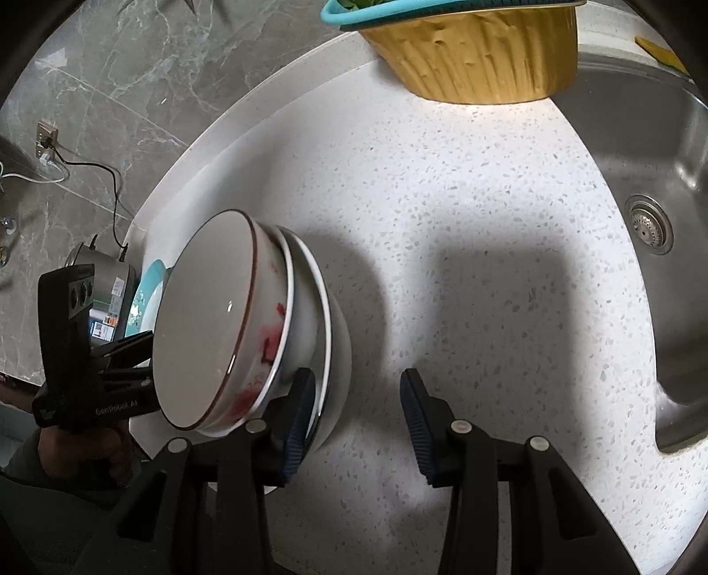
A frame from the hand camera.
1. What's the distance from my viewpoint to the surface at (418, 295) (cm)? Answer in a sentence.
The surface at (418, 295) lies at roughly 14.4 cm from the camera.
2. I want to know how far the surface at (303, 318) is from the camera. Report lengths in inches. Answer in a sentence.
Along the camera's viewing axis, the surface at (303, 318) is 4.3 in out.
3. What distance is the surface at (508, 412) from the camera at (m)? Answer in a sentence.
The surface at (508, 412) sits 0.104 m from the camera.
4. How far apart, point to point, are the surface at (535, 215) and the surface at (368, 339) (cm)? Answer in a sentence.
In the real scene, the surface at (535, 215) and the surface at (368, 339) are separated by 11.9 cm, point to point.
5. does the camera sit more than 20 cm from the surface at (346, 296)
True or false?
false
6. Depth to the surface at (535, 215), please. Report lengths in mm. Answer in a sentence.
In camera coordinates, the surface at (535, 215) has a depth of 119 mm.
